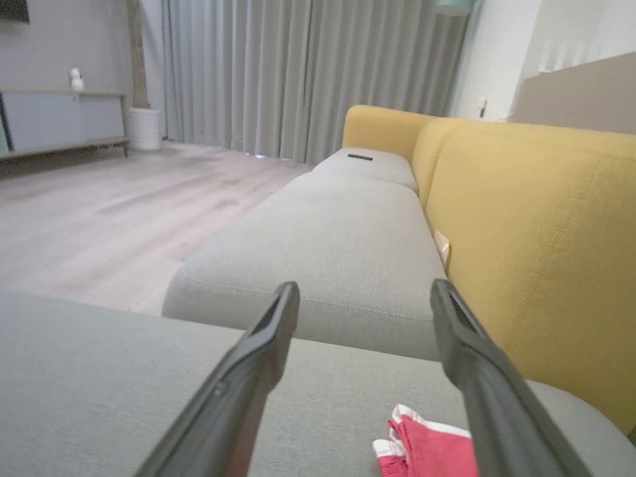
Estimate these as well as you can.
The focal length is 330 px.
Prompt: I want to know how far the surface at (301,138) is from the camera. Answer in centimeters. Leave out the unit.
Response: 373.7

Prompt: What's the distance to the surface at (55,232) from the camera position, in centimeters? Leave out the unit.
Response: 150.5

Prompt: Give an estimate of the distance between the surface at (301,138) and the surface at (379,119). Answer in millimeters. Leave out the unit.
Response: 1256

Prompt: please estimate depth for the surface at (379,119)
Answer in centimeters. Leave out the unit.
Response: 268.5

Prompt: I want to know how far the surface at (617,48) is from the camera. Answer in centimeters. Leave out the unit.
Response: 115.1

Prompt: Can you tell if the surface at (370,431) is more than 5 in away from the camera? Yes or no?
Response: Yes.

